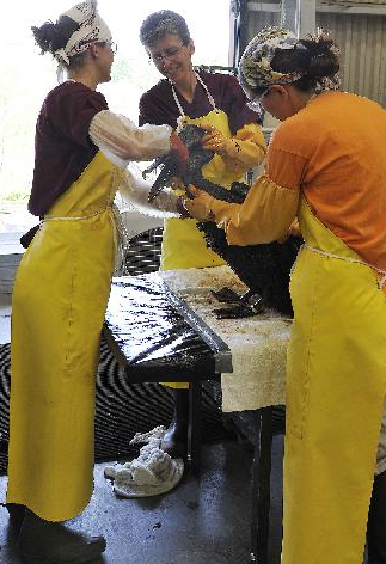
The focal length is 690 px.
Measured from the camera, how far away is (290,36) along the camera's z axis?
185 centimetres

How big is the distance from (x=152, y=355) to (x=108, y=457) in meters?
1.27

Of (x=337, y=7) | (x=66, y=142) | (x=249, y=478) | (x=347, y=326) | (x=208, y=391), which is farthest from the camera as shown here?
(x=337, y=7)

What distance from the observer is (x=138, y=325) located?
2244mm

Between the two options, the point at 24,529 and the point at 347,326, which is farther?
the point at 24,529

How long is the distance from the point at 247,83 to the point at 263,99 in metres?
0.06

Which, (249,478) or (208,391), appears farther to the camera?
(208,391)

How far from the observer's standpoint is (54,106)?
201 cm

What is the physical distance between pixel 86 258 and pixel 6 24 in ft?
12.3

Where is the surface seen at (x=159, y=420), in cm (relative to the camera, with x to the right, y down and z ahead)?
(-17, 68, 341)

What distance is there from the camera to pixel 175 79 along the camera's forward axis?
9.32 ft

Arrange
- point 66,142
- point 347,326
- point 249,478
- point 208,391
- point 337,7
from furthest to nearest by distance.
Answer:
1. point 337,7
2. point 208,391
3. point 249,478
4. point 66,142
5. point 347,326

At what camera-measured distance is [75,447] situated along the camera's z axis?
2.20m

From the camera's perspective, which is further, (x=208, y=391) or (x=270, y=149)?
(x=208, y=391)

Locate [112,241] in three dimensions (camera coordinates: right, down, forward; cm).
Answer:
(-26, -13, 223)

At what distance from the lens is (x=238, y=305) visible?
2.36m

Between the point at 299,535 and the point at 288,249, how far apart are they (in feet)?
2.90

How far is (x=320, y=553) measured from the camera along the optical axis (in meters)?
1.82

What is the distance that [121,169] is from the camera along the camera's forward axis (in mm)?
2095

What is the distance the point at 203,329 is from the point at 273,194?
21.2 inches

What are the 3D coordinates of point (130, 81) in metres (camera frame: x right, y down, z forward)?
(-0.47, -1.53, 5.30)

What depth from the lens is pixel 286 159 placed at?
172 centimetres

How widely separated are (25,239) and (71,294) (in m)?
0.29
